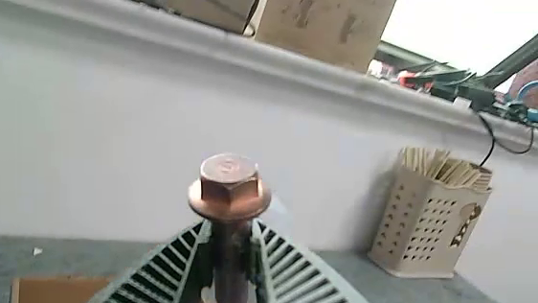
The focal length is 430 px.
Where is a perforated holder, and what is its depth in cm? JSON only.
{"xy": [428, 221], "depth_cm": 63.9}
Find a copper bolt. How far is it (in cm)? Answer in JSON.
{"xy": [230, 195], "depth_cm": 10.7}
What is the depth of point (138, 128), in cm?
48.6
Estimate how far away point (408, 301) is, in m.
0.600
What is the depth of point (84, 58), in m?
0.437
